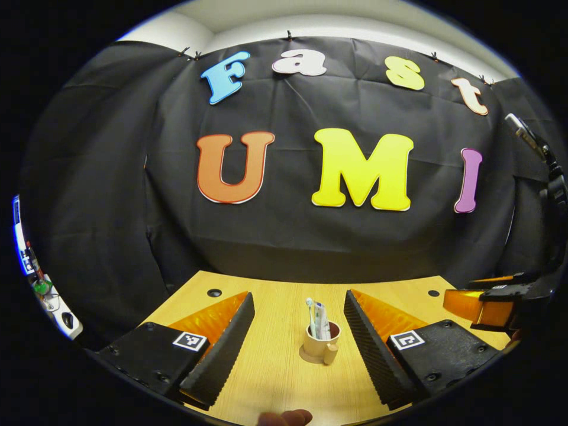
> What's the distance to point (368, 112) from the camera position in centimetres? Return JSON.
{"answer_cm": 50.9}
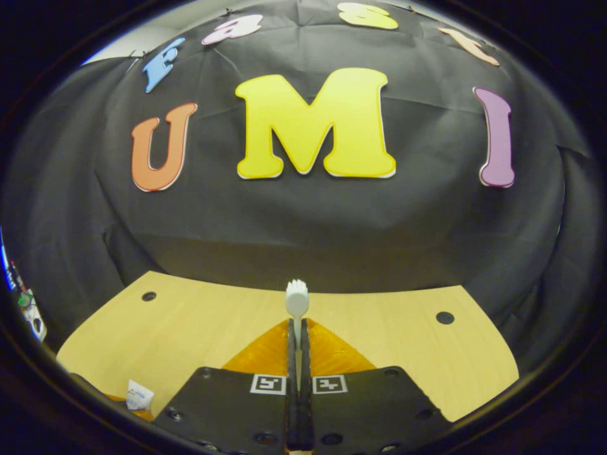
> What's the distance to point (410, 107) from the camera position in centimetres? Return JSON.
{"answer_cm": 35.1}
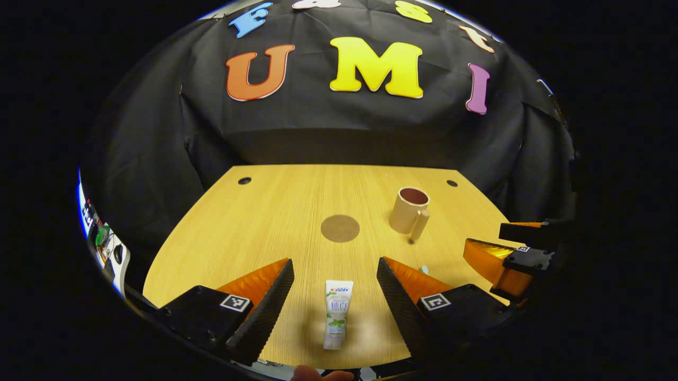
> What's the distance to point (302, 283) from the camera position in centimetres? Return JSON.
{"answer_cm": 24.1}
